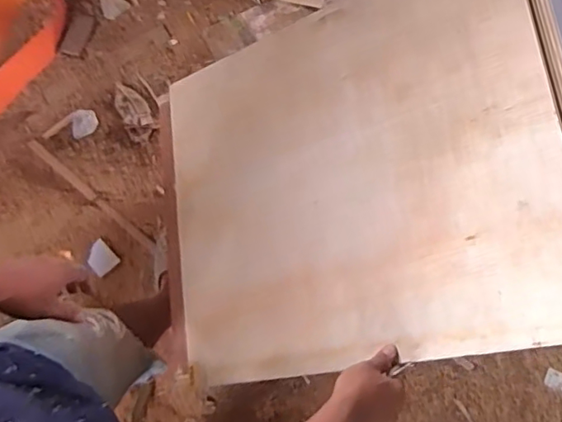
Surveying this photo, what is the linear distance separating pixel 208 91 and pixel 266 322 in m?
0.467

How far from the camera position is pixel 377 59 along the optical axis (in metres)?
0.802

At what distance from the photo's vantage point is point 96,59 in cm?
172.5

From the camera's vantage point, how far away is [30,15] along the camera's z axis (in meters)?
1.842

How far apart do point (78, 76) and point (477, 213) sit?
143.4 cm

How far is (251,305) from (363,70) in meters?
0.431

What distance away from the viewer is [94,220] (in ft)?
5.219

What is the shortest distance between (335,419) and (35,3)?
174.3cm

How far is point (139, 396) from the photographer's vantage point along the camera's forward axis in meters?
1.504

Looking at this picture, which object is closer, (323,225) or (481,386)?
(323,225)

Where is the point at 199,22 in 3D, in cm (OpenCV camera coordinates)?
(-24.7, -58.9, 168.0)

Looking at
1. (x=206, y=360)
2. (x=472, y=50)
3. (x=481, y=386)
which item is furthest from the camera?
(x=481, y=386)

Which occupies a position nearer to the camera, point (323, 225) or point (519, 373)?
point (323, 225)

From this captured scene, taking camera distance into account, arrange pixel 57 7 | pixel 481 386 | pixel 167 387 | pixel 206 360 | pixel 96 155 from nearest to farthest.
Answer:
pixel 206 360
pixel 481 386
pixel 167 387
pixel 96 155
pixel 57 7

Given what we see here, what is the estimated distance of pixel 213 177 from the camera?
1.044m

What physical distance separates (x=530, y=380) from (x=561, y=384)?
0.081 meters

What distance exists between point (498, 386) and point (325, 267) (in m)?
0.814

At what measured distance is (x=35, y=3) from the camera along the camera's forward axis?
6.005 feet

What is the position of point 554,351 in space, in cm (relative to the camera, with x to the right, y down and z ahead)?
(73.6, 38.1, 133.9)

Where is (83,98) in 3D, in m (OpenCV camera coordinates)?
(-0.584, -0.345, 1.711)

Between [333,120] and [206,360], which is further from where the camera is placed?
[206,360]

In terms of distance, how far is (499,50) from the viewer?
2.214ft

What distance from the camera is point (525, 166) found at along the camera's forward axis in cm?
64.0
